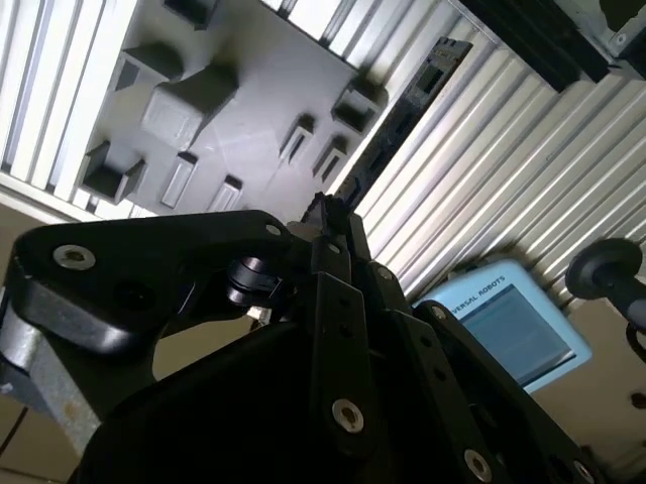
Depth of the surface at <595, 223> minus depth of the long dark strip at <409, 106>?
1: 7 inches
2: 11 inches
2
Is the surface at <525, 176> less than 30 inches from the camera?
1: Yes
2: No
1
How far is the surface at <440, 372> from me, looking through this camera?
1: 1 inch
2: 3 inches
3: 5 inches
4: 2 inches
2
How much larger is the depth of the surface at <542, 131> than that of the surface at <353, 90>?
1: 10 inches
2: 1 inch
3: 5 inches
4: 2 inches
4
I'm checking: the surface at <70, 101> further than 24 inches from the camera?
1: Yes
2: No
2
Is it more than 10 inches from the camera to the surface at <176, 207>?
1: Yes
2: No
1
